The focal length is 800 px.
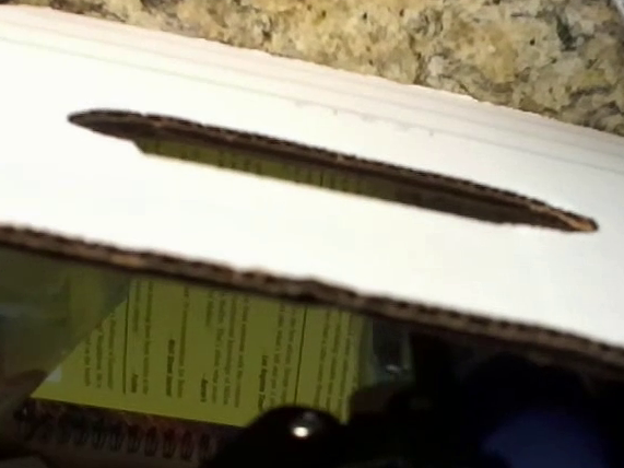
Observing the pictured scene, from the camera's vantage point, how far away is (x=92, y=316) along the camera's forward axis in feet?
0.928

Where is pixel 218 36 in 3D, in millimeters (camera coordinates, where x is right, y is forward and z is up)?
(-39, 348, 82)

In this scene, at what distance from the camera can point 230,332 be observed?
332 mm

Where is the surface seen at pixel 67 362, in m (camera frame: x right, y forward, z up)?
(-0.102, 0.344, -0.055)

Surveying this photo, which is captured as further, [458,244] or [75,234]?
[458,244]

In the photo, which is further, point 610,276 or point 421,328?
point 610,276

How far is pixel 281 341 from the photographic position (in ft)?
1.088

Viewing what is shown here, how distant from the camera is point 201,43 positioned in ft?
1.086

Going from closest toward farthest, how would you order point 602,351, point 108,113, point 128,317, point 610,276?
point 602,351 < point 610,276 < point 108,113 < point 128,317

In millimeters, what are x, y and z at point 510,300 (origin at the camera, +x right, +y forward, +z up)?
(27, 106, -9)

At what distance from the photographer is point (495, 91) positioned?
13.52 inches

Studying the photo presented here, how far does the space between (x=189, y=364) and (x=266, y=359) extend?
32mm

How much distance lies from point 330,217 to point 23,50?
0.436ft

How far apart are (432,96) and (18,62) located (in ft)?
0.541

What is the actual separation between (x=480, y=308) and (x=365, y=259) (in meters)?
0.019

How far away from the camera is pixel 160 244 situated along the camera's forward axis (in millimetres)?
103

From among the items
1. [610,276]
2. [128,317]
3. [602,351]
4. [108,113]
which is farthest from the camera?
[128,317]

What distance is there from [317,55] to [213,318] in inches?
4.69

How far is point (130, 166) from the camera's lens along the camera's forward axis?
0.442ft

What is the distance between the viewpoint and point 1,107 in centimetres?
15.7

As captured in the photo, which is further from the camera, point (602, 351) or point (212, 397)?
point (212, 397)

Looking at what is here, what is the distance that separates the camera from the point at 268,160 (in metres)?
0.165

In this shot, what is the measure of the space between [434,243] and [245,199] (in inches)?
1.23
